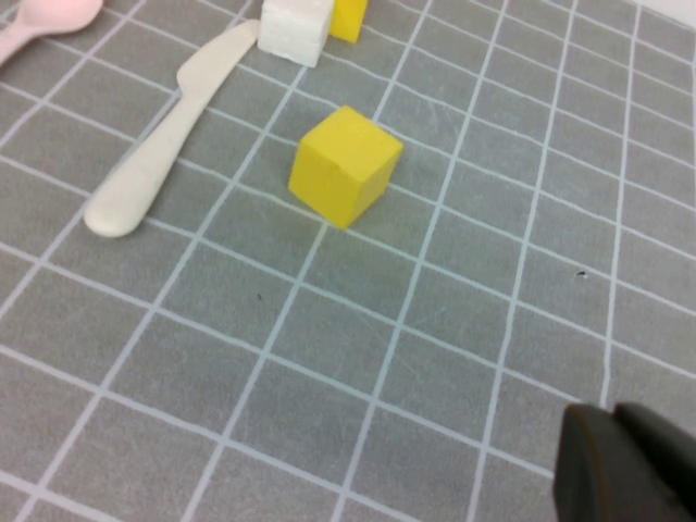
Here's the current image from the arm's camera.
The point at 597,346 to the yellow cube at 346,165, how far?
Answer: About 14.6cm apart.
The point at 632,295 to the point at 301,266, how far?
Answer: About 17.1cm apart.
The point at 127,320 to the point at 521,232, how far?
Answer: About 19.9cm apart.
